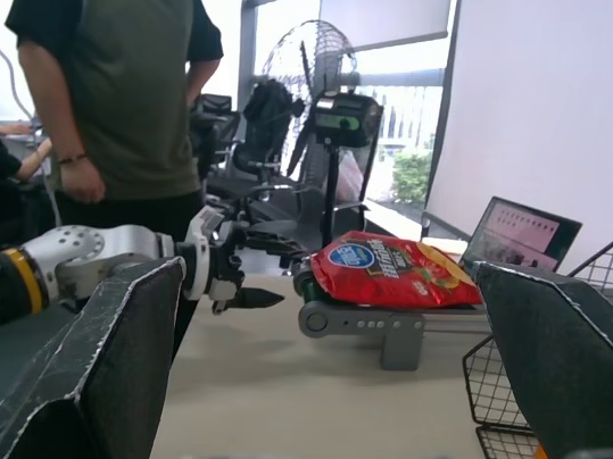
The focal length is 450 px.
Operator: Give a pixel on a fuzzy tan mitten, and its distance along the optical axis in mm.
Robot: Not visible.
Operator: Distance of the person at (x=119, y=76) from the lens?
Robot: 967 millimeters.
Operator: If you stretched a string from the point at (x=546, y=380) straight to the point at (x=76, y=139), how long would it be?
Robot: 1027 millimeters.
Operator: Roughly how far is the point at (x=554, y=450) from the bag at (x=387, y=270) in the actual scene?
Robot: 428 millimeters.
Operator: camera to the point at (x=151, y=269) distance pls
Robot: 86 millimeters.
